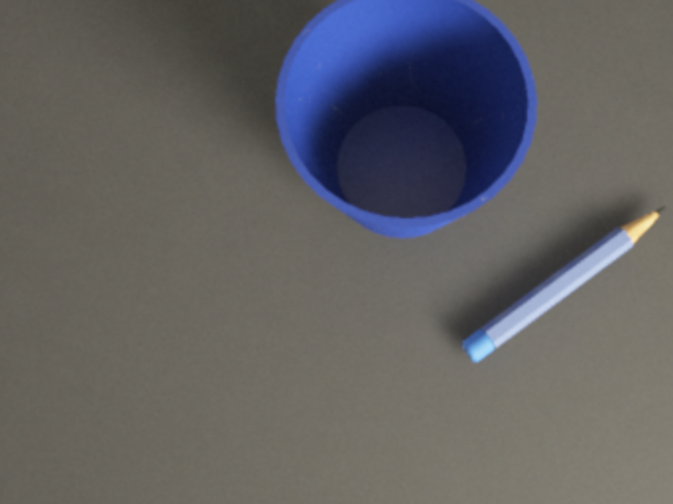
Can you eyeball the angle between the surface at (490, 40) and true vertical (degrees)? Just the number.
10
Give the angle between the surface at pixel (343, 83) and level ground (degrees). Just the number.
80
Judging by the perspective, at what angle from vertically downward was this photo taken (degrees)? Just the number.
11
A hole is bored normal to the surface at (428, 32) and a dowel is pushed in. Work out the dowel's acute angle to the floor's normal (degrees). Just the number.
80
